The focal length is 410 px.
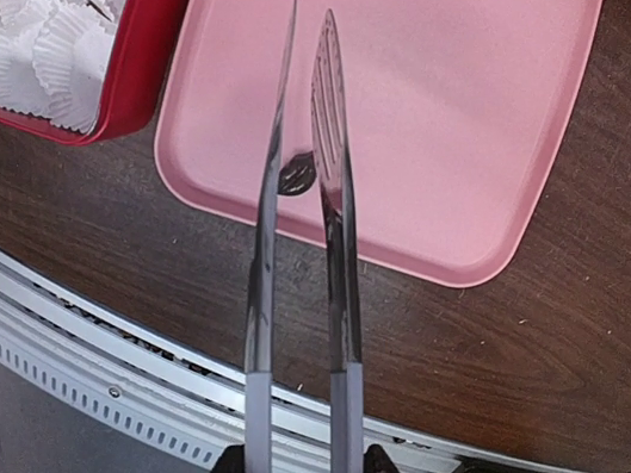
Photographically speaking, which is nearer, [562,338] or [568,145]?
[568,145]

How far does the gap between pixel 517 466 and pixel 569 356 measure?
0.134m

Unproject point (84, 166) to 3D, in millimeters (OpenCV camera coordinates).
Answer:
(-151, -47, 233)

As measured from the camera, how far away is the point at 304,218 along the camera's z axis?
23.6cm

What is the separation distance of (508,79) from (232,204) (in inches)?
6.98

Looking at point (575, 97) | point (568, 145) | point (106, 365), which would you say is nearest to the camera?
point (575, 97)

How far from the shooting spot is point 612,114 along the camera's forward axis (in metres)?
0.205

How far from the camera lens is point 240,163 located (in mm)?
227

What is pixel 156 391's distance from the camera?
292 mm

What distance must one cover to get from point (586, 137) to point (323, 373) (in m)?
0.239

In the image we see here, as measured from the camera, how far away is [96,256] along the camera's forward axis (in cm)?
25.4

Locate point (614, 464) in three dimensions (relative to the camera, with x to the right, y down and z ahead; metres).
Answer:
(0.336, 0.248, 0.314)

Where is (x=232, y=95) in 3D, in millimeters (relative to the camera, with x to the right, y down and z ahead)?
(-46, -79, 213)

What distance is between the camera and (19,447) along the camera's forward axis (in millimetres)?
341

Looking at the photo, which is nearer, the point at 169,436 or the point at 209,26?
the point at 209,26

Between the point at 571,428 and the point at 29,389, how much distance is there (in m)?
0.514

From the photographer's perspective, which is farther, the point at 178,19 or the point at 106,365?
the point at 106,365

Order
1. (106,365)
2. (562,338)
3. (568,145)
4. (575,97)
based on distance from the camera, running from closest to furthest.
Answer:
(575,97), (568,145), (562,338), (106,365)

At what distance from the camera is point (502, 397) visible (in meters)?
0.280

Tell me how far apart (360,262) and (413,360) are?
0.279 feet

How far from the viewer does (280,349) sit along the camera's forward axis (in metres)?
0.271

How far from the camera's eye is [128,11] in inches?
5.89

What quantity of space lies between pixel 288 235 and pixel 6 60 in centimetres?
21.8
